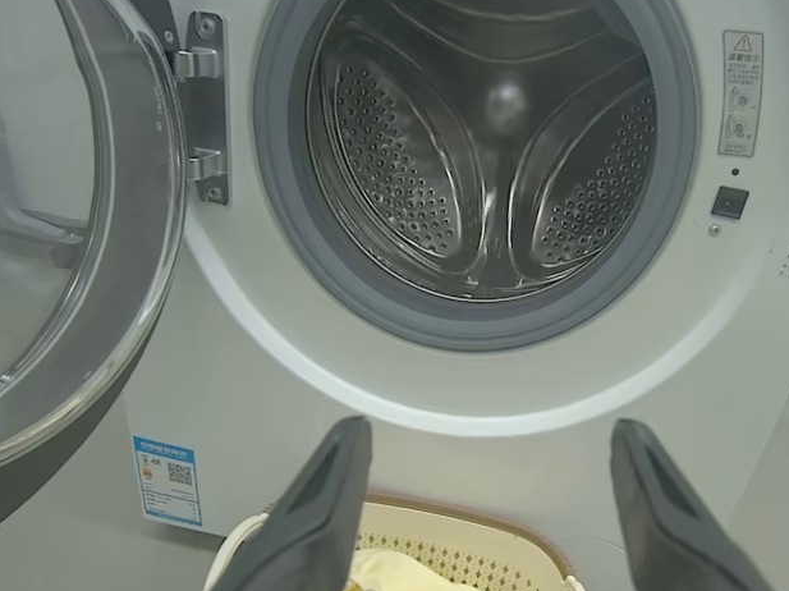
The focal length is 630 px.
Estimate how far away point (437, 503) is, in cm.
60.0
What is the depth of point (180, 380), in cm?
57.5
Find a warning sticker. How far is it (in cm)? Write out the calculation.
Position in the image: (741, 42)
Opposite edges: (739, 155), (744, 32)
Span in the image = √((744 − 739)² + (155 − 32)²) = 123 px
Real span ≈ 7.9 cm
Distance = focal length × real span ÷ span in the image = 630 × 7.9 ÷ 123 = 40.5 cm
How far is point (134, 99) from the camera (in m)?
0.339
